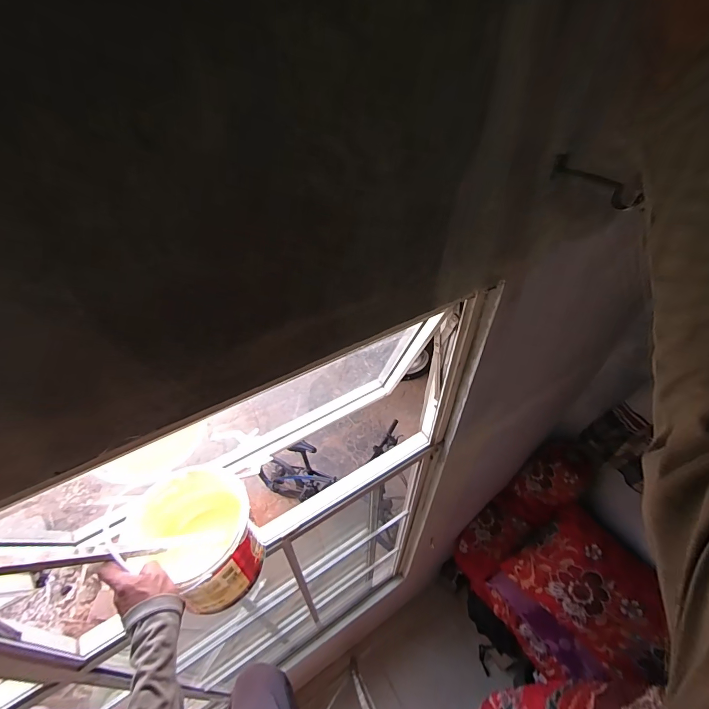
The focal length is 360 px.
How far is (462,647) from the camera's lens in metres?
1.926

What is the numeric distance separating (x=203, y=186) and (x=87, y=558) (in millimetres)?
514

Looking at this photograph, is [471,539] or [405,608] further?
[405,608]

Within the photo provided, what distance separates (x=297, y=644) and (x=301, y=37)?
1.799 metres

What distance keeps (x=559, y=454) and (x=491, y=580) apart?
0.676m

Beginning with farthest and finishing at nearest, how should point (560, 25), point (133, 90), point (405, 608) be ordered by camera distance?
point (405, 608), point (560, 25), point (133, 90)

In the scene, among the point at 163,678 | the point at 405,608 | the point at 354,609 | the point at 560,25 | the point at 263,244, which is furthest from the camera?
the point at 405,608

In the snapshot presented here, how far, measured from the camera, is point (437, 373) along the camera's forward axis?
28.59 inches

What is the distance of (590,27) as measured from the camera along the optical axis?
344 mm

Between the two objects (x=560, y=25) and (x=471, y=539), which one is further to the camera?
(x=471, y=539)

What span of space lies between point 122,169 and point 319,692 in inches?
97.75

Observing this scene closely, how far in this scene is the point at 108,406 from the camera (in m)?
0.293

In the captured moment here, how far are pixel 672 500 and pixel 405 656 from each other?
7.693 feet

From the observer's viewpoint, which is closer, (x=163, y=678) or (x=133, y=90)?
(x=133, y=90)

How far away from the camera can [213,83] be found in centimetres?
21.8

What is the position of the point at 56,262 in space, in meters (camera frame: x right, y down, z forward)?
(-0.185, -0.058, 0.225)

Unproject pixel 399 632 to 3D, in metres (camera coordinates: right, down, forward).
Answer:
(0.251, 1.548, 2.006)

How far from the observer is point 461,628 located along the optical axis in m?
1.944

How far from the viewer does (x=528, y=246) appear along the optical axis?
0.511 meters

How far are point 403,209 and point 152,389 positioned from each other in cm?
28.5

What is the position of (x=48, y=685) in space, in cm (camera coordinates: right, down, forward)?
(-47.6, 51.5, 56.1)

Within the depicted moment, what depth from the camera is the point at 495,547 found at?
5.040 ft

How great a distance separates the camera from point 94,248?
0.761ft
